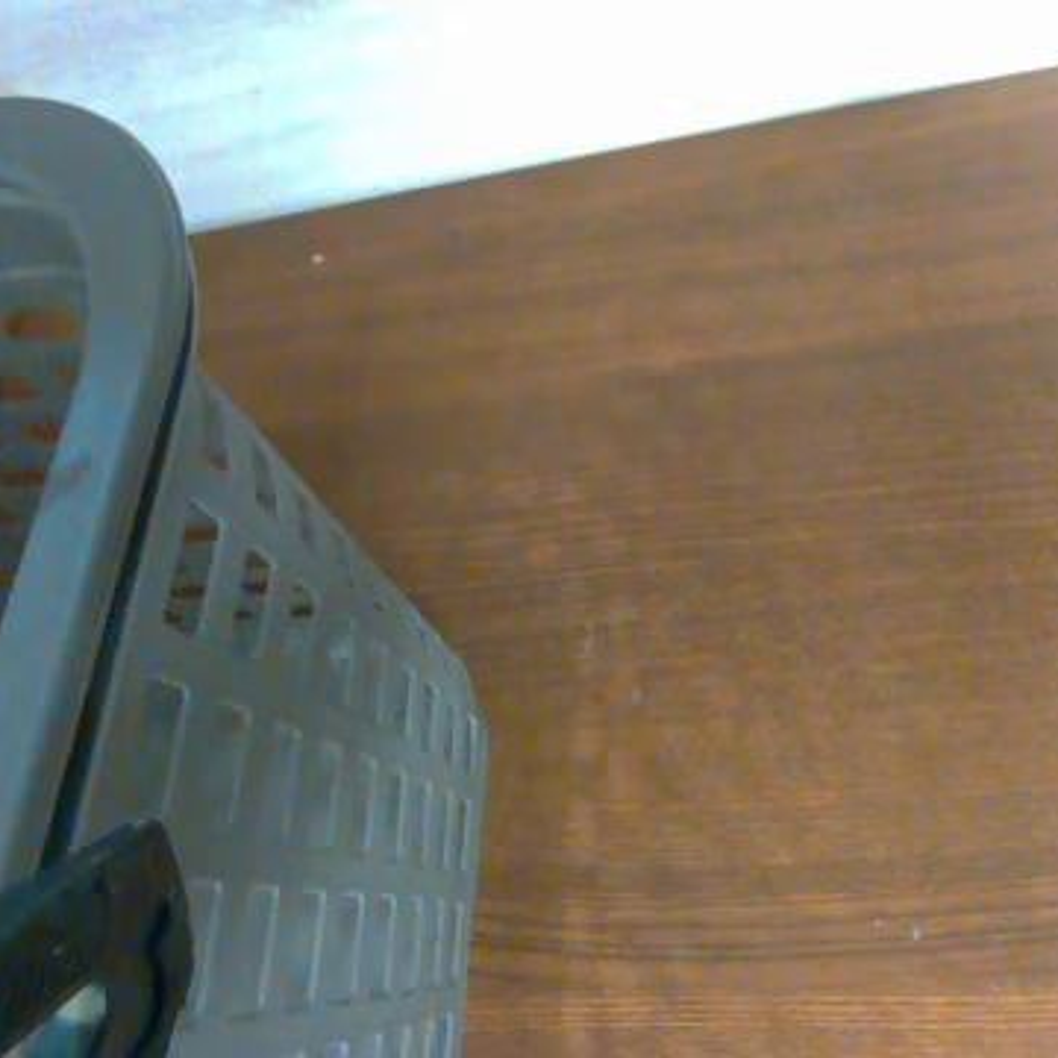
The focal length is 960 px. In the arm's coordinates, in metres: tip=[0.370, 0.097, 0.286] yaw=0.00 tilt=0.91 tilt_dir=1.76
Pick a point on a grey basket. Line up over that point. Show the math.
Grey basket: at (63, 633)
Spot straight below the gripper: (840, 940)
Error right in the picture ≈ -0.091 m
Error up in the picture ≈ 0.034 m
Picture right, in the arm's axes = (cos(yaw), sin(yaw)) = (cos(0.00), sin(0.00)) = (1.000, 0.000)
Picture up, in the arm's axes = (-sin(yaw), cos(yaw)) = (0.000, 1.000)
Move = error right × picture right + error up × picture up = -0.091 × (1.000, 0.000) + 0.034 × (0.000, 1.000) = (-0.091, 0.034) m
Target = tip + move = (0.370, 0.097) + (-0.091, 0.034) = (0.279, 0.131) m
Distance to move = √((-0.091)² + 0.034²) = 0.097 m
Lined up before moving (within 0.02 m)? 0.097 ≥ 0.02, so no
